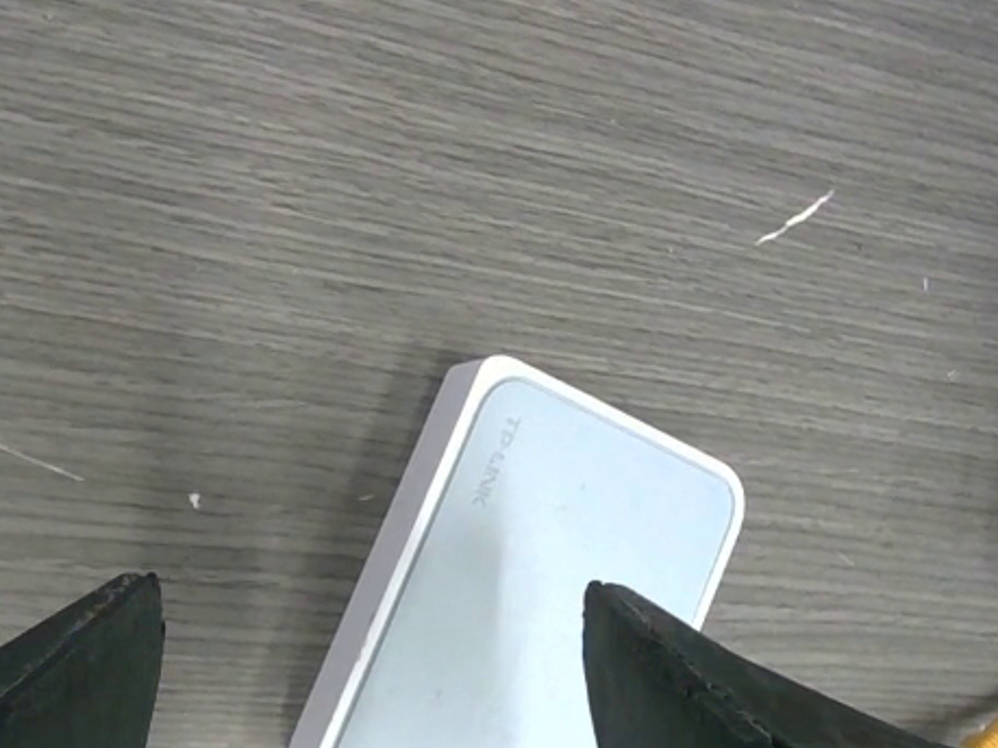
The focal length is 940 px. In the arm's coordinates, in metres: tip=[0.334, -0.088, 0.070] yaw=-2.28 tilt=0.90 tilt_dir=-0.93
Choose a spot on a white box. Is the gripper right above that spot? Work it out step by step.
White box: pixel (555, 499)
Spot straight below the gripper: (303, 575)
Error right in the picture: about 0.047 m
Error up in the picture: about 0.017 m
Picture right, in the arm's axes = (cos(yaw), sin(yaw)) = (cos(-2.28), sin(-2.28)) = (-0.651, -0.759)
Picture up, in the arm's axes = (-sin(yaw), cos(yaw)) = (0.759, -0.651)
Move = error right * picture right + error up * picture up = 0.047 * (-0.651, -0.759) + 0.017 * (0.759, -0.651) = (-0.018, -0.047) m
New position = tip + move = (0.334, -0.088) + (-0.018, -0.047) = (0.316, -0.135) m
Length of the move = sqrt((-0.018)^2 + (-0.047)^2) = 0.050 m
Lined up (within 0.02 m)? 0.050 >= 0.02, so no
